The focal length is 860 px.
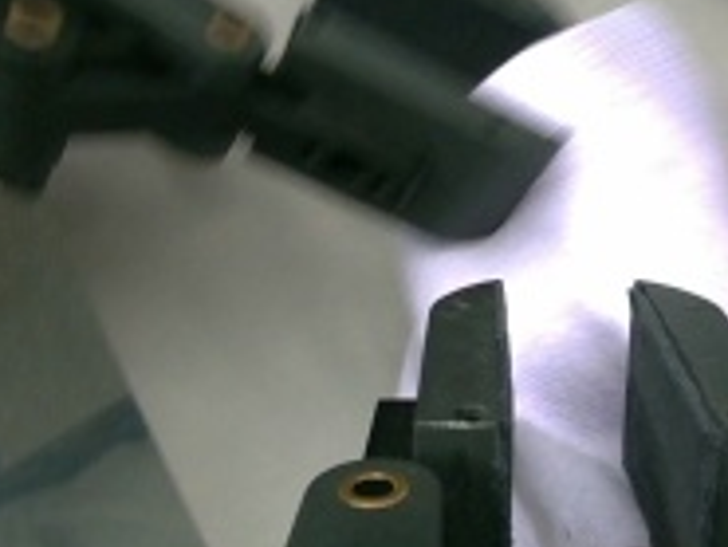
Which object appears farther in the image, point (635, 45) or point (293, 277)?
point (293, 277)

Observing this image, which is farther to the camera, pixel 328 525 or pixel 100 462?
pixel 100 462

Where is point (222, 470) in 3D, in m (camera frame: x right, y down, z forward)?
(-0.025, 0.036, 0.158)

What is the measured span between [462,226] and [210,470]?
0.073 m

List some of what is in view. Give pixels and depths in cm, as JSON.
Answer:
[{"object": "sock", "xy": [607, 222], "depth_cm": 10.5}]

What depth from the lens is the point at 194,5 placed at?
4.19 inches

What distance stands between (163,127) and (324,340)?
67 mm

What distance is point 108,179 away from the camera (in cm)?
20.9

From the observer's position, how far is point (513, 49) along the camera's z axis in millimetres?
144

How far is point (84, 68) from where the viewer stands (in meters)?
0.105

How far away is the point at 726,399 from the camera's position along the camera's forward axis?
6.8 centimetres

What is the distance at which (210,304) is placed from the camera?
180 mm

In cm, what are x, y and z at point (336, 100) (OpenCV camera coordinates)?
(-0.3, -2.3, 11.6)

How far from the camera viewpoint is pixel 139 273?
190 mm

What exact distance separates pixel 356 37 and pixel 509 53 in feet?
0.133

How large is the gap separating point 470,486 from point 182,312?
12.1cm

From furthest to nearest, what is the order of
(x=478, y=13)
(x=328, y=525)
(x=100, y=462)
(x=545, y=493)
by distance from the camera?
1. (x=100, y=462)
2. (x=478, y=13)
3. (x=545, y=493)
4. (x=328, y=525)

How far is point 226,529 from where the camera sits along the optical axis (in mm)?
151
